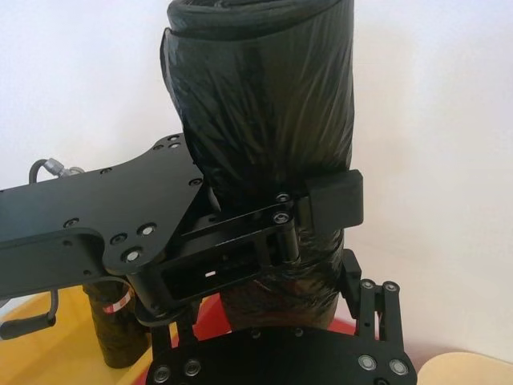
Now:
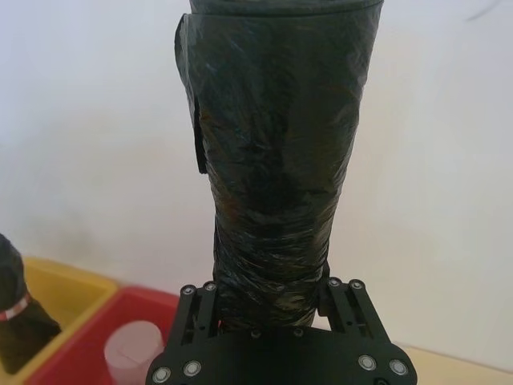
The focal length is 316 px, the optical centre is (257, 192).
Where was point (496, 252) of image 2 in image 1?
out of view
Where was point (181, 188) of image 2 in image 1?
hidden
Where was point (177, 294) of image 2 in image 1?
hidden
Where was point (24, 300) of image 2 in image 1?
[128, 294]
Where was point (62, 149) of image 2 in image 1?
hidden
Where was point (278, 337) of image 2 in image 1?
on the gripper
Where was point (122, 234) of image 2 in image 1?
hidden
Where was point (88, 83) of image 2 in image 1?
hidden
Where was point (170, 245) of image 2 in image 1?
hidden
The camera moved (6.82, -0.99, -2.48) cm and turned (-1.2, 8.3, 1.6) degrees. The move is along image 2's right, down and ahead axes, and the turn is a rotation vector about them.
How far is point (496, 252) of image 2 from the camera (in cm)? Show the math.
Same point in image 1: out of view, so can't triangulate
Estimated depth ~ 23.0 cm
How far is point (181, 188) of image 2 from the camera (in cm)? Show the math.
Same point in image 1: hidden, so can't triangulate
Estimated depth ~ 29.7 cm
